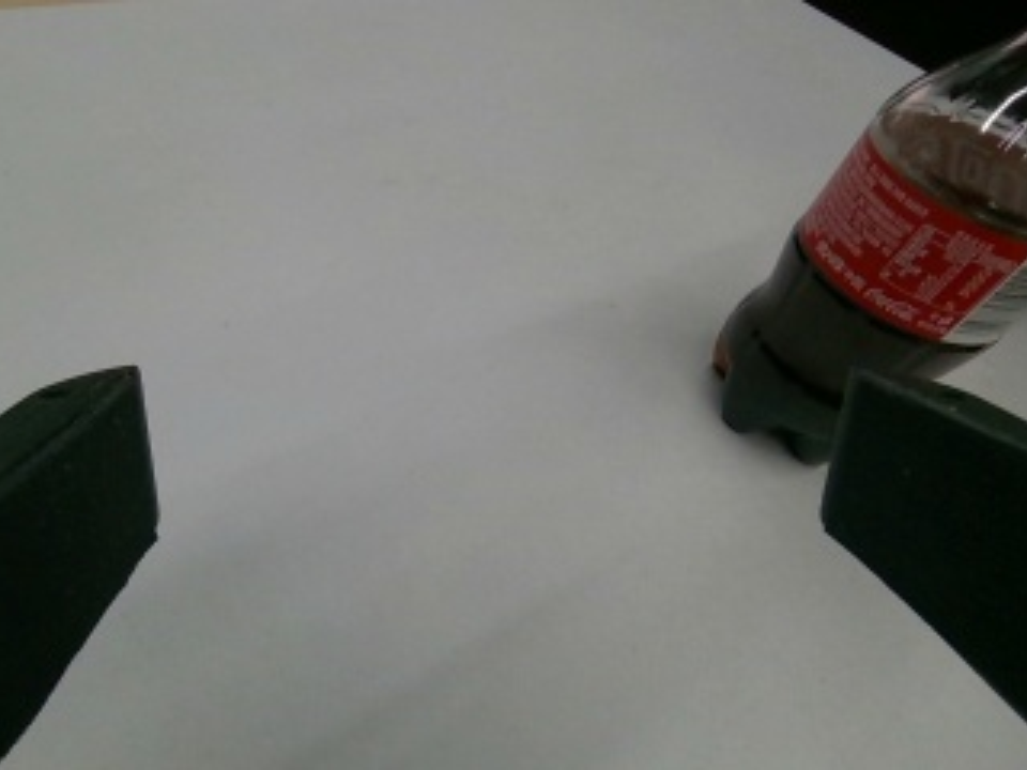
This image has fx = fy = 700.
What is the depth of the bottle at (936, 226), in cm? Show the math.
Actual size ≈ 6.5 cm
Edge pixels: (861, 138), (1015, 319)
Size in pixels = √((1015 − 861)² + (319 − 138)²) = 238 px
Distance = focal length × actual size ÷ size in pixels = 700 × 6.5 ÷ 238 = 19.1 cm
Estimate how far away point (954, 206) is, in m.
0.177
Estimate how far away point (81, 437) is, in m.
0.075
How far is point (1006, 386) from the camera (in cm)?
27.4
